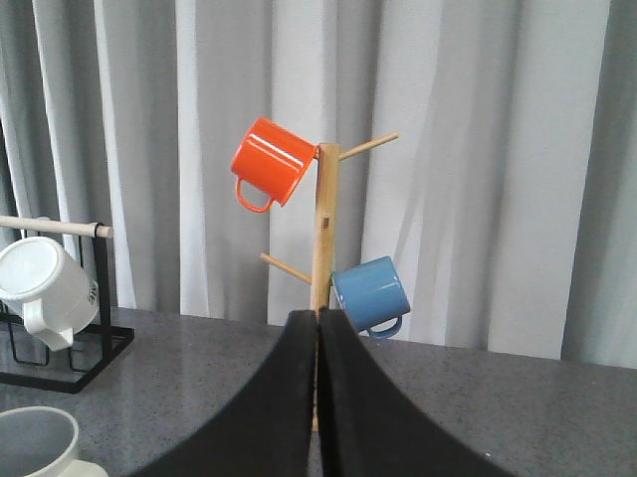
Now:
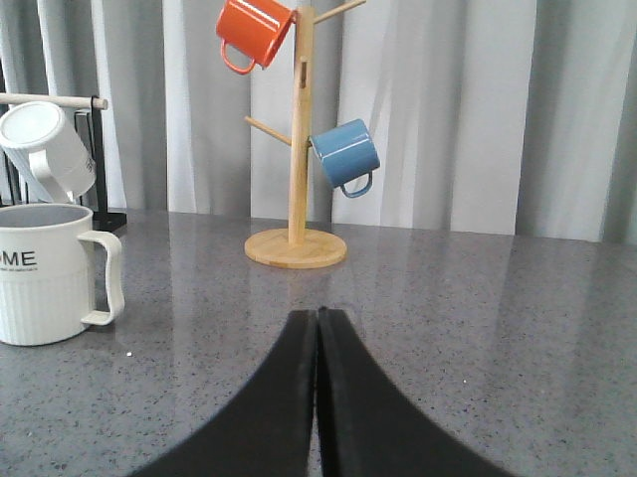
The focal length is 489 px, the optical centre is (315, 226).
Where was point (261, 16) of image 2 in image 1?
[282, 155]
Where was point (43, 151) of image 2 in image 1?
[38, 300]
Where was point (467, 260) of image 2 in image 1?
[509, 413]
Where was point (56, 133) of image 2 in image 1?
[53, 280]
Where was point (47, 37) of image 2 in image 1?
[54, 136]
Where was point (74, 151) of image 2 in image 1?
[73, 289]
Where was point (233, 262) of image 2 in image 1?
hidden
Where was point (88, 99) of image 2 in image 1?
[91, 227]
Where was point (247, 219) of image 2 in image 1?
[263, 329]
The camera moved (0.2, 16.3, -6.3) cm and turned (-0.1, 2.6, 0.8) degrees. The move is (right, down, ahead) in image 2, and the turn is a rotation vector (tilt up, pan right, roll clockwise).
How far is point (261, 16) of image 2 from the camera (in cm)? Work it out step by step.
Match in image 1: (282, 155)
Lens distortion: small
Without the rotation = (282, 155) rotated by (0.1, -2.6, -0.8) degrees = (259, 154)
Disparity in y = 154 - 16 = 138 px
Pixels from centre = 154 - 226 = -72 px
Depth = (focal length × move down - pixels from centre × move ahead) / disparity = (489 × 16.3 - (-72) × (-6.3)) / 138 = (7970.7 - 453.6) / 138 = 7517.1 / 138 = 54.5 cm
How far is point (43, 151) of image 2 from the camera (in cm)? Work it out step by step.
Match in image 1: (38, 300)
Lens distortion: small
Without the rotation = (38, 300) rotated by (0.1, -2.6, -0.8) degrees = (9, 305)
Disparity in y = 305 - 151 = 154 px
Pixels from centre = 305 - 226 = 79 px
Depth = (focal length × move down - pixels from centre × move ahead) / disparity = (489 × 16.3 - 79 × (-6.3)) / 154 = (7970.7 - (-497.7)) / 154 = 8468.4 / 154 = 55.0 cm
